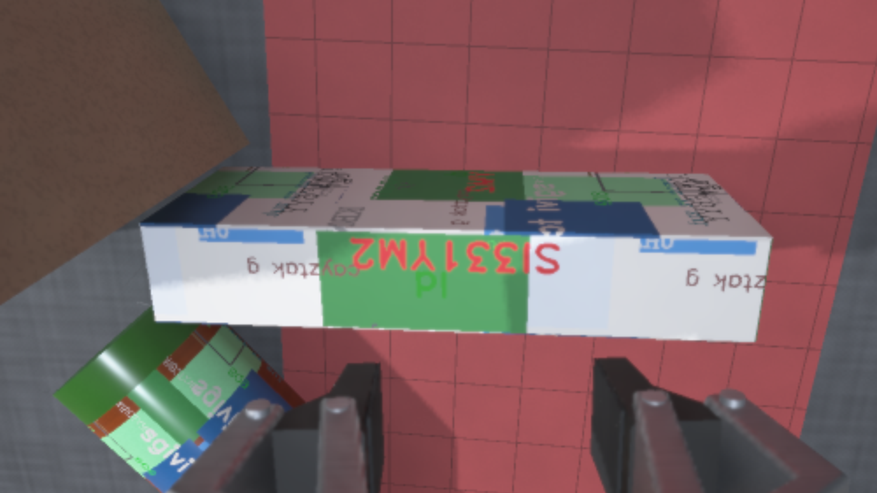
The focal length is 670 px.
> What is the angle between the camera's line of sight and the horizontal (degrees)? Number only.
67
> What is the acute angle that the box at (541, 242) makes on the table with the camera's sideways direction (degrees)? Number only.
1
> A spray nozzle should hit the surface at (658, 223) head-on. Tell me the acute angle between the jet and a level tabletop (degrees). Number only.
0
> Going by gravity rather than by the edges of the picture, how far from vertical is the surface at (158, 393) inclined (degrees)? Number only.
58
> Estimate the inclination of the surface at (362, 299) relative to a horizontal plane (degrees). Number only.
0
